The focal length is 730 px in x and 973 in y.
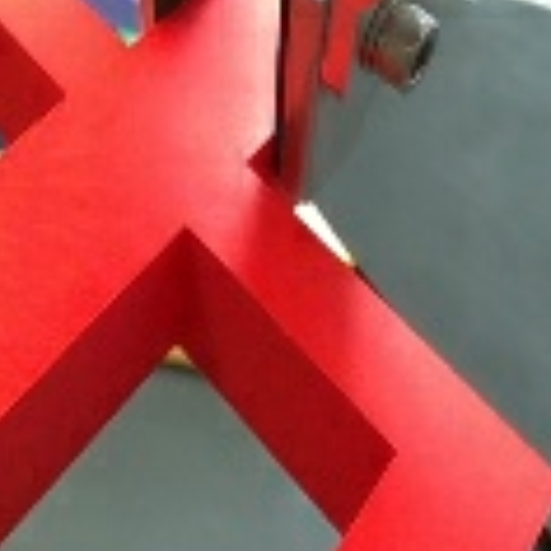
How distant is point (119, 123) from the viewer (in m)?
0.129

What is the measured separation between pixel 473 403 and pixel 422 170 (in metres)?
0.407

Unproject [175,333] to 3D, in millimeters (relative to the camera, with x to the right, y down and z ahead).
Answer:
(-19, 8, 136)

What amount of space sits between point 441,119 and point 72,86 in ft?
1.436

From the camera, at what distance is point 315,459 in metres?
0.127

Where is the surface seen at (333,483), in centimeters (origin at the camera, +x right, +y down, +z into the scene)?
(1.0, 2.6, 12.6)

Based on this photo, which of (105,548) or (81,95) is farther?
(105,548)

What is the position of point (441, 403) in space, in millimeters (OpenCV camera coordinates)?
(25, 15, 115)

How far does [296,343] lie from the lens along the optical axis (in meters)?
0.115

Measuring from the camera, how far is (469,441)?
0.113 meters

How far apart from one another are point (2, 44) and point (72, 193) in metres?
0.037

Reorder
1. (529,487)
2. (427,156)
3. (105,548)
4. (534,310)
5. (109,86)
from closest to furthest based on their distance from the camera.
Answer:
(529,487), (109,86), (105,548), (534,310), (427,156)

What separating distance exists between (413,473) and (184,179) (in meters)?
0.052

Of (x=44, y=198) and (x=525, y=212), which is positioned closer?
(x=44, y=198)

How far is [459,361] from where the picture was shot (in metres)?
0.388

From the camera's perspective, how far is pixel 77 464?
0.252m

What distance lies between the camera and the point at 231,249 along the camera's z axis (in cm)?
12.1

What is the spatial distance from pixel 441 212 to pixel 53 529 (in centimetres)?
31.5

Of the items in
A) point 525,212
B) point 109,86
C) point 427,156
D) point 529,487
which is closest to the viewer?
point 529,487

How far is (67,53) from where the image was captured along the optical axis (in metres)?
0.135

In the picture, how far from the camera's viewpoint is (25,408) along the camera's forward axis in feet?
0.347

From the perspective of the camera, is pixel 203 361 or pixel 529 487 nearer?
pixel 529 487
